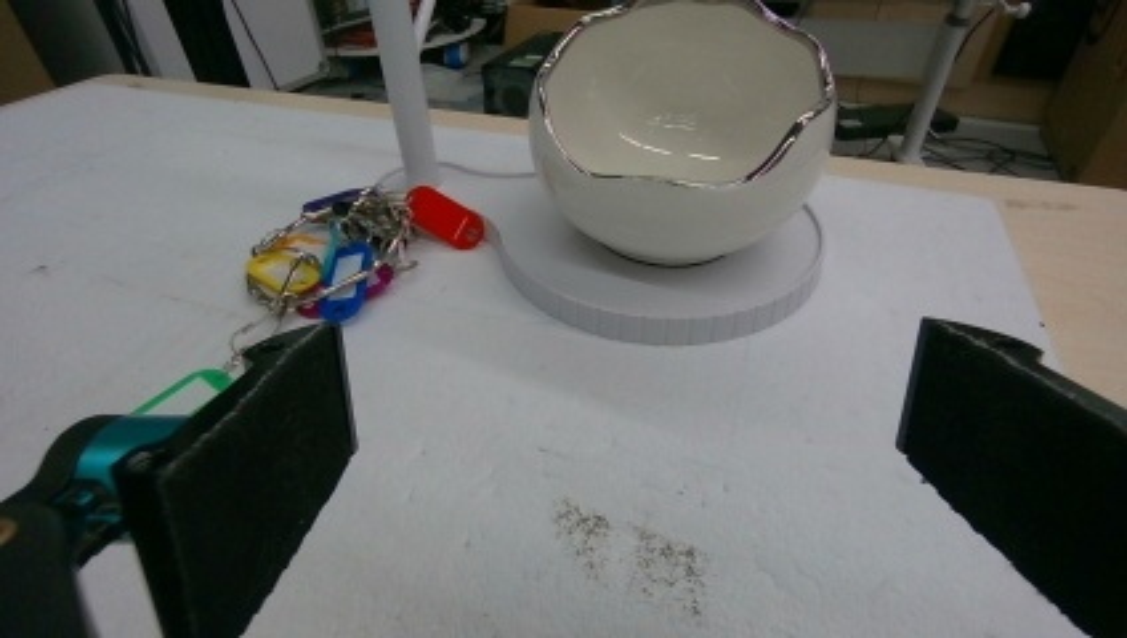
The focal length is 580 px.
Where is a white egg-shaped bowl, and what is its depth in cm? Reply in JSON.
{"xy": [681, 112], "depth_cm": 30.3}
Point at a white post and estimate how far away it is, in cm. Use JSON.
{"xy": [413, 144], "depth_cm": 32.8}
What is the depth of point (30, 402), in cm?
23.4
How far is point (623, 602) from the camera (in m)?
0.168
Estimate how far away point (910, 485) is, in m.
0.194
